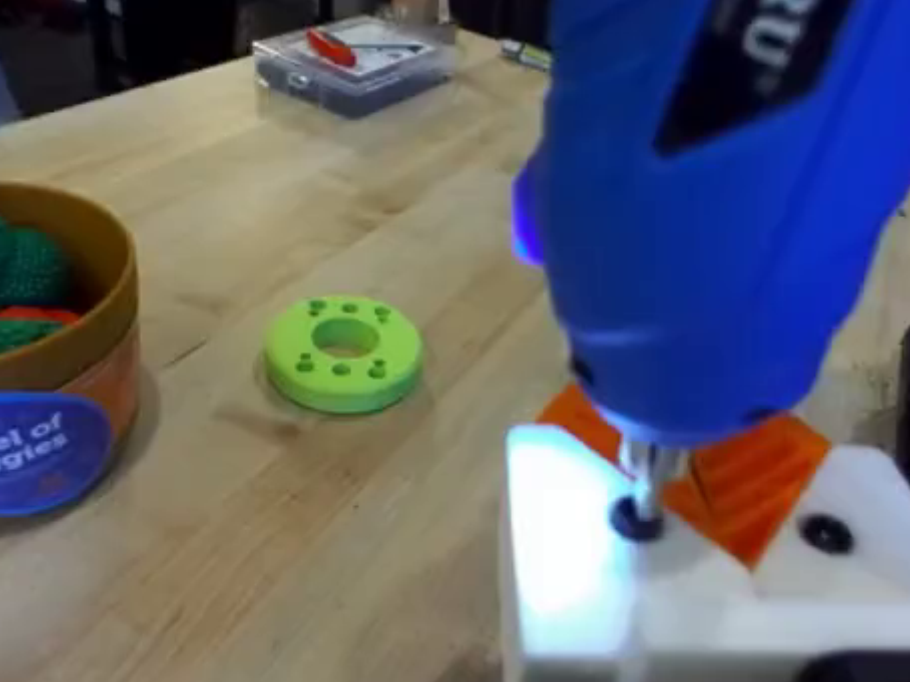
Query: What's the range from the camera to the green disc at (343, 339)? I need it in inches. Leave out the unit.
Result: 16.9
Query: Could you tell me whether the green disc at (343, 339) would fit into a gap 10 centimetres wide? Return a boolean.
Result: true
